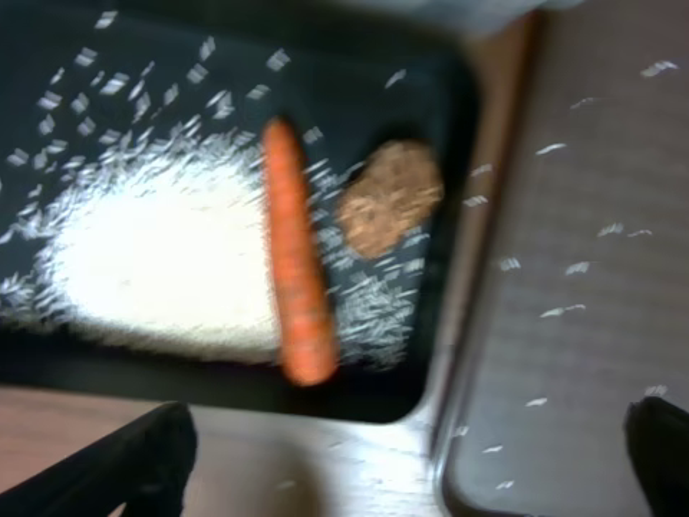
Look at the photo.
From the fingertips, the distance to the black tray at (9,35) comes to twenty-six centimetres.
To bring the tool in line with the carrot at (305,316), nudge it left.
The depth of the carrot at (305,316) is twenty-four centimetres.
